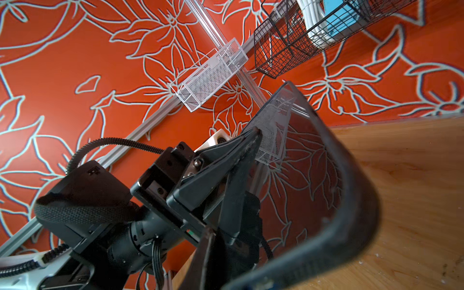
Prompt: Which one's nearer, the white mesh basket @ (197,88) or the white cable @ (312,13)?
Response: Should be the white cable.

